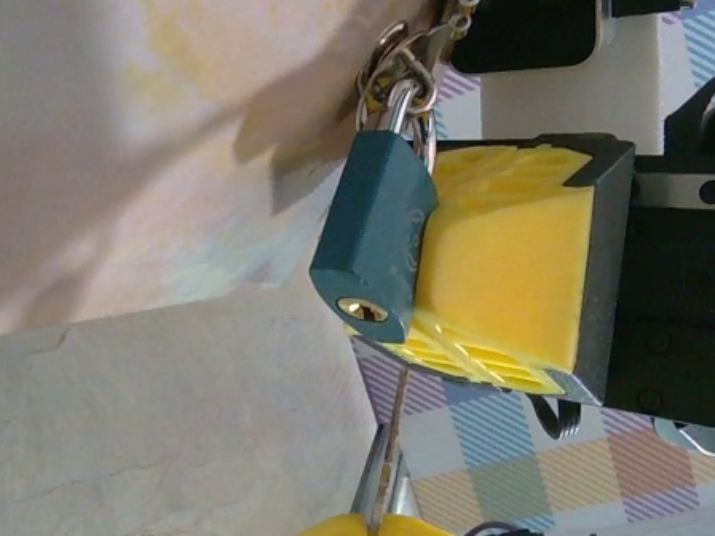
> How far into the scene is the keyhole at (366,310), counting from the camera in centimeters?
9.5
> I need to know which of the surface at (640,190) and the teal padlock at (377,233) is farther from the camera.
surface at (640,190)
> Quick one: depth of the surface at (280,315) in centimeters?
50.3
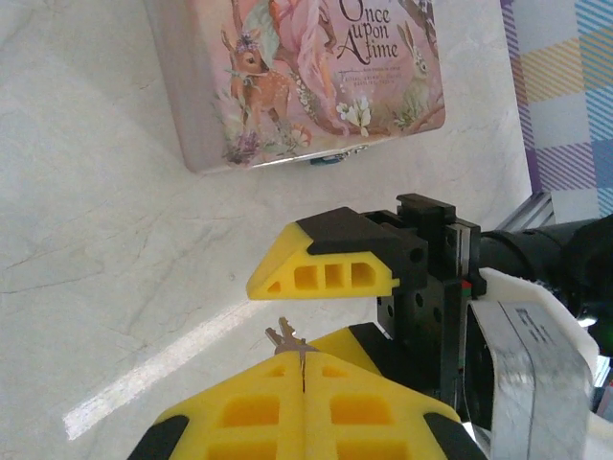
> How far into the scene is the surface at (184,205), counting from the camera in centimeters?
30.7
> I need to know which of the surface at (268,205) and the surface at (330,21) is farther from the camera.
surface at (268,205)
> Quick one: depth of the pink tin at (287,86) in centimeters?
26.0
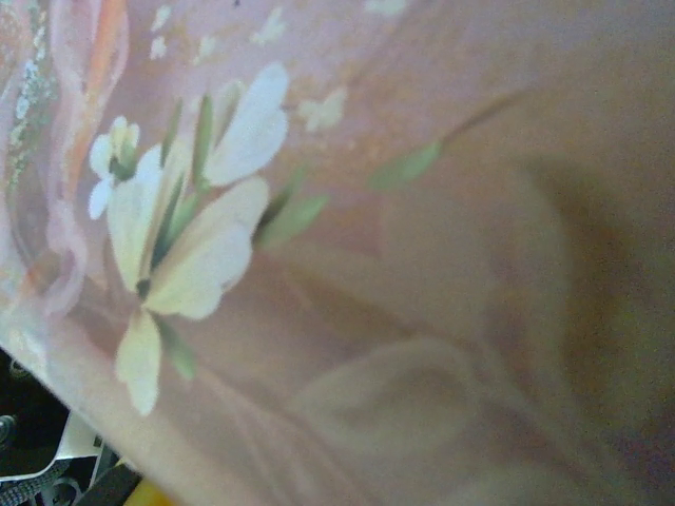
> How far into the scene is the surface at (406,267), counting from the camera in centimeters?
7.4
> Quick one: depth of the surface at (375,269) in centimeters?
7.6
